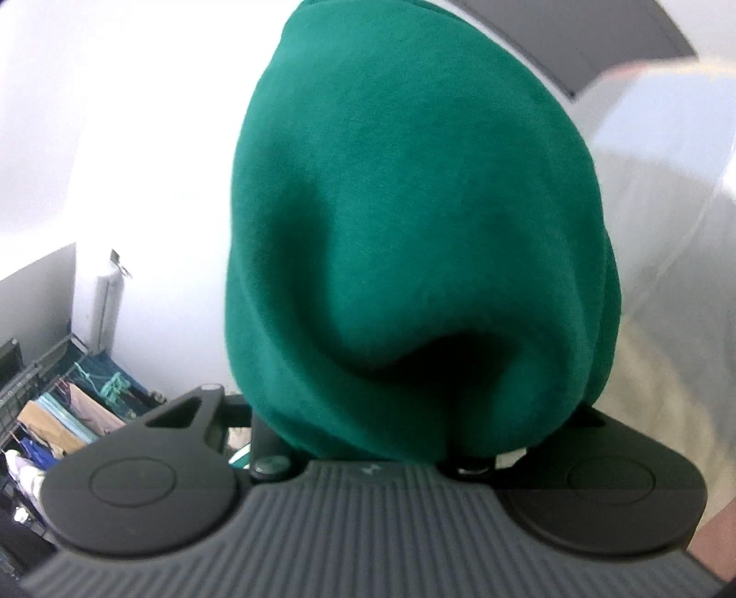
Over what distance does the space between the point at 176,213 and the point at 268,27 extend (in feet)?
3.851

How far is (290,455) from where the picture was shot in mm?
60

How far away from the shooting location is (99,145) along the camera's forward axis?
1534 mm

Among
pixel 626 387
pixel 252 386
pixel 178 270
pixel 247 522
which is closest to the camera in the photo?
pixel 247 522

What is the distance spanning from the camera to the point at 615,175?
339mm

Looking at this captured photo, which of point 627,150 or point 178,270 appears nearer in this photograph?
point 627,150

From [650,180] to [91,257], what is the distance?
2558 millimetres

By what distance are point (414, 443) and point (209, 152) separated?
6.307 ft

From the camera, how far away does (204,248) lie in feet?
5.846

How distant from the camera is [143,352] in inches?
80.44

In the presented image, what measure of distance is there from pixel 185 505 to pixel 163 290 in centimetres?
223.3

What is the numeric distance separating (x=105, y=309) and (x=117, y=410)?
0.794 m

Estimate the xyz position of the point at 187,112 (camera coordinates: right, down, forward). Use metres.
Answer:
(-1.001, -0.956, 1.514)

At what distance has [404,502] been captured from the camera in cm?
4.7

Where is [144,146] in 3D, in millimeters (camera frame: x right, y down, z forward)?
(-1321, -813, 1565)

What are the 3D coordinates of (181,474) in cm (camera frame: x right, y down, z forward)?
(-3.4, 3.4, 4.8)

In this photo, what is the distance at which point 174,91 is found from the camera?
1.465 meters

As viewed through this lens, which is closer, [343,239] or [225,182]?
[343,239]

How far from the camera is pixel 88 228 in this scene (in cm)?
172.3

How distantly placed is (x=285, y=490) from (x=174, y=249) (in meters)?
2.092

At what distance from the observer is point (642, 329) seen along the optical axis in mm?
219

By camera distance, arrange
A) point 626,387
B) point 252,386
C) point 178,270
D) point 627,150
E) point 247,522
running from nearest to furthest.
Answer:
1. point 247,522
2. point 252,386
3. point 626,387
4. point 627,150
5. point 178,270

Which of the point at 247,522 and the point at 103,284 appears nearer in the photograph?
the point at 247,522
